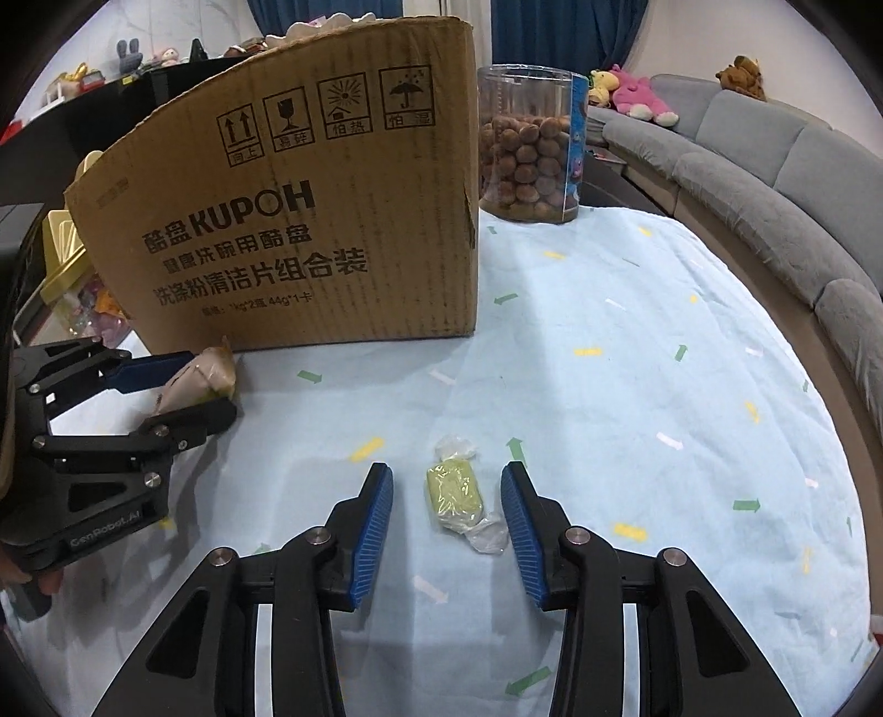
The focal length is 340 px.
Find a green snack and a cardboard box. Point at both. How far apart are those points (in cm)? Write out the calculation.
Green snack: pixel (452, 483), depth ≈ 12.1 cm
Cardboard box: pixel (302, 197), depth ≈ 11.1 cm
Difference in the image plane ≈ 12.5 cm
Depth difference = 12.1 − 11.1 = 1.0 cm
Distance = √(difference in the image plane² + depth difference²) = √(12.5² + 1.0²) = 12.5 cm
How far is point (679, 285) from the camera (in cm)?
20.3
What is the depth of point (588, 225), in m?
0.262
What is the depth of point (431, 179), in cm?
10.9
